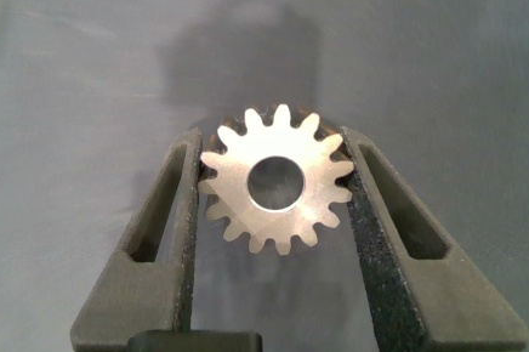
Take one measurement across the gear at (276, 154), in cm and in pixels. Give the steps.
Physical size: about 3.8 cm
Opposite edges: (273, 239), (279, 105)
Size in the image = sqrt((279 - 273)^2 + (239 - 105)^2) = 134 px
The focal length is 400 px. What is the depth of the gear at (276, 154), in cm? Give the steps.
Distance from the camera = focal length * physical size / size in the image = 400 * 3.8 / 134 = 11.3 cm
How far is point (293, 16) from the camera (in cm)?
14.8
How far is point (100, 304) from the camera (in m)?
0.068
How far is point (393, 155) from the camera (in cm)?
16.1
